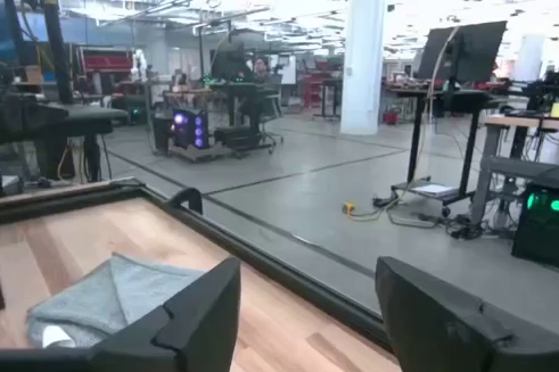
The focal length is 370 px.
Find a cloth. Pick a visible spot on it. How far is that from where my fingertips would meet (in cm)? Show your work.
Where the fingertips would meet: at (309, 269), depth ~ 10.9 cm
Cloth: at (112, 298), depth ~ 41.0 cm
Forward = object depth - fingertip depth = 41.0 - 10.9 = 30.1 cm
Right of the fingertips ~ -19.0 cm
Down from the fingertips ~ 8.4 cm
Total distance = sqrt(forward**2 + right**2 + down**2) = sqrt(30.1**2 + (-19.0)**2 + 8.4**2) = 36.6 cm
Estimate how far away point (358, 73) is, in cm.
515.4
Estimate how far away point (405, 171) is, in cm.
422.1
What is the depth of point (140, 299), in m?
0.39
